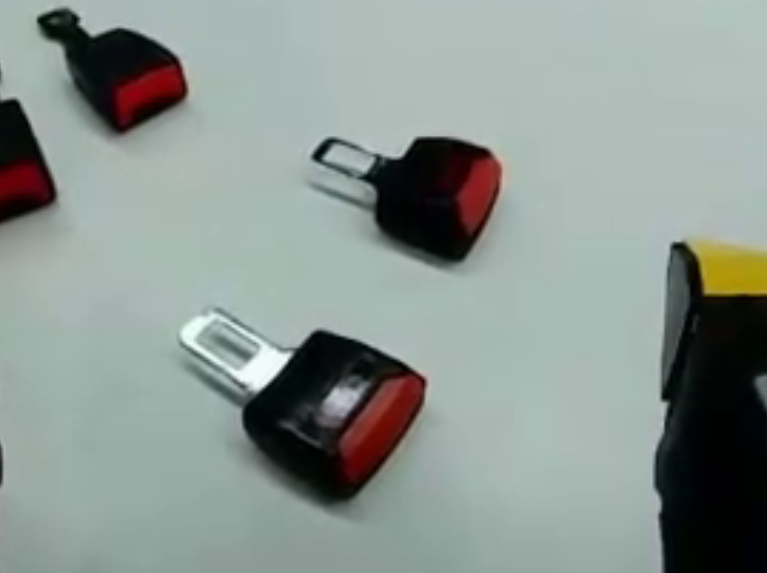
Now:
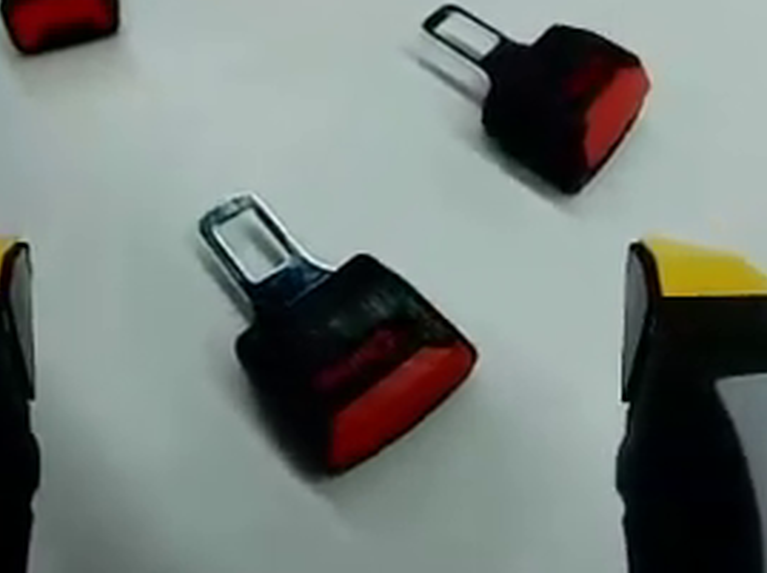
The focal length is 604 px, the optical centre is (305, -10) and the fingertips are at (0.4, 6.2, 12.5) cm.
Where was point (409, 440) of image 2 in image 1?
[394, 459]
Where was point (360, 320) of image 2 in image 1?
[332, 375]
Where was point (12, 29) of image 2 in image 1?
out of view
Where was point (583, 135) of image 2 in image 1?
[458, 216]
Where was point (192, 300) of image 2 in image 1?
[188, 398]
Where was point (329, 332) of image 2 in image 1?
[310, 388]
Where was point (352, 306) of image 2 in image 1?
[321, 367]
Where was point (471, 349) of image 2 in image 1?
[420, 377]
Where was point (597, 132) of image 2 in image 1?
[469, 212]
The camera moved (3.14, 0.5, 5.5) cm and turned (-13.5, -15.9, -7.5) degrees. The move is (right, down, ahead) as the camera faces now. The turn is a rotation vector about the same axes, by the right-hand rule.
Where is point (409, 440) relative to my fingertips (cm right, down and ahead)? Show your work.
Same point in image 1: (394, 459)
Lens distortion: too large to triangulate
Estimated depth ≈ 13.1 cm
Right of the camera ≈ 2.9 cm
Down from the camera ≈ 12.5 cm
Offset = (right, down, depth) - fingertips = (2.9, 12.5, 13.1) - (0.4, 6.2, 12.5) = (2.5, 6.3, 0.6) cm
Between the fingers? no
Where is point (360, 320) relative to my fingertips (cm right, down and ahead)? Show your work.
Same point in image 1: (332, 375)
Lens distortion: too large to triangulate
Estimated depth ≈ 13.9 cm
Right of the camera ≈ 1.4 cm
Down from the camera ≈ 8.6 cm
Offset = (right, down, depth) - fingertips = (1.4, 8.6, 13.9) - (0.4, 6.2, 12.5) = (1.0, 2.4, 1.4) cm
Between the fingers? no
